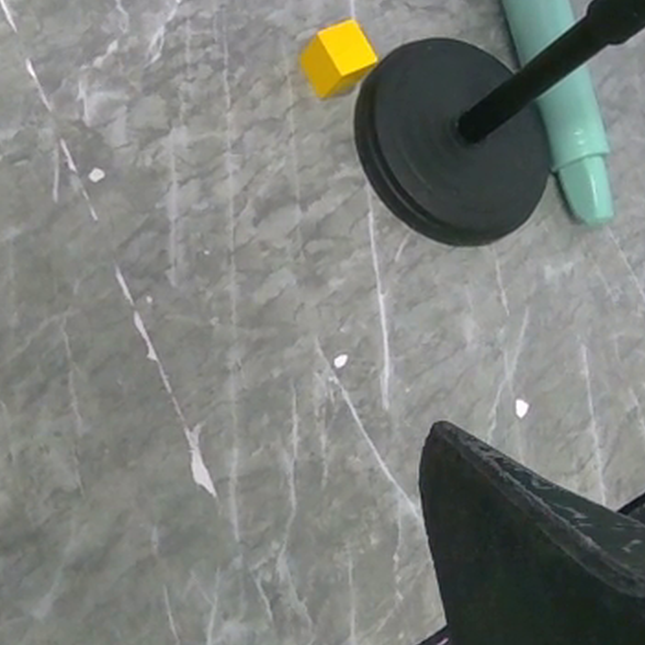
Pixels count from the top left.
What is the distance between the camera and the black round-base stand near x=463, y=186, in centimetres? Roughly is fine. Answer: 41
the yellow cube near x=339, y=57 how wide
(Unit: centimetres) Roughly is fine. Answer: 3
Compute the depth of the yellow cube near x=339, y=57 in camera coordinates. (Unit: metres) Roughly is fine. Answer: 0.39
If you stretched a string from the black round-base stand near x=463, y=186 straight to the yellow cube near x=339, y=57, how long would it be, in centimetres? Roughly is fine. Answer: 9
